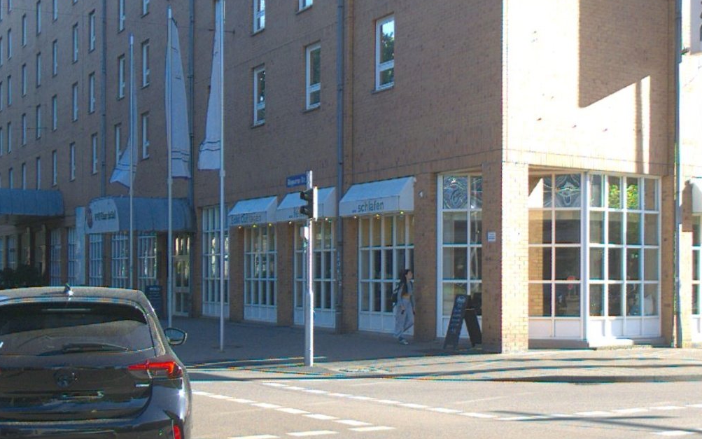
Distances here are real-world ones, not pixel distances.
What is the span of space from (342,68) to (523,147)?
24.6ft

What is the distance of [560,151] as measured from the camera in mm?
24891

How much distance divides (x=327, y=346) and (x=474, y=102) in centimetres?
632

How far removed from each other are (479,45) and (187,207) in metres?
18.1

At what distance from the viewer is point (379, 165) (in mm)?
28703

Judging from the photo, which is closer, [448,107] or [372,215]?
[448,107]

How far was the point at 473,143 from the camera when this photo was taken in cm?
2493

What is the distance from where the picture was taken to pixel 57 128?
59.1m

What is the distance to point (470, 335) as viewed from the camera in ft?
85.8

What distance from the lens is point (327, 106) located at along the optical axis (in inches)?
1225

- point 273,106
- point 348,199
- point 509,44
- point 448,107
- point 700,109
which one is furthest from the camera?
point 273,106

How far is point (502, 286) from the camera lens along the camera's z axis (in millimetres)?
23917

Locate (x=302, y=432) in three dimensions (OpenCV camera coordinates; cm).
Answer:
(-51, 214, 1183)

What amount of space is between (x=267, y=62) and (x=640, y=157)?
12960mm

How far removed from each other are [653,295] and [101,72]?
103 ft

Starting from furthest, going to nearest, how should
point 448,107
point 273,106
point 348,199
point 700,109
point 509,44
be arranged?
point 273,106 → point 348,199 → point 700,109 → point 448,107 → point 509,44

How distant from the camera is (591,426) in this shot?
12.4 meters

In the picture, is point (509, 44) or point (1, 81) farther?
point (1, 81)

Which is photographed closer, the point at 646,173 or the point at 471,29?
the point at 471,29

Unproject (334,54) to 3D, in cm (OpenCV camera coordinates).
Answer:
(-43, -425, 3072)

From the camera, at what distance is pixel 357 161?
29760mm

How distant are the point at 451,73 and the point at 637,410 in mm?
12751

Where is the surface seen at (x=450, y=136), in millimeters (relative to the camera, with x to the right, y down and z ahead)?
(2256, -1777, 25745)
